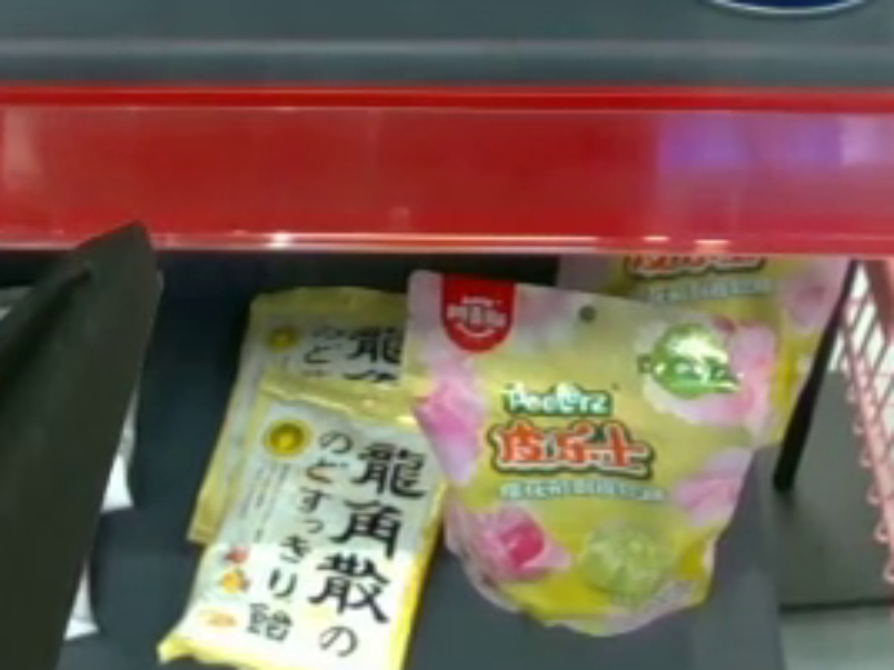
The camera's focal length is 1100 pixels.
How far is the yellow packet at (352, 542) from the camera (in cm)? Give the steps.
Actual size ~ 11.5 cm
Edges: (229, 511), (430, 562)
Size in the image = sqrt((430 - 229)**2 + (562 - 511)**2) = 207 px
Depth = focal length * actual size / size in the image = 1100 * 11.5 / 207 = 61.1 cm
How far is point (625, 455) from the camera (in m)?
0.510
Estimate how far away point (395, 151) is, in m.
0.253
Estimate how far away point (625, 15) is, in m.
0.256
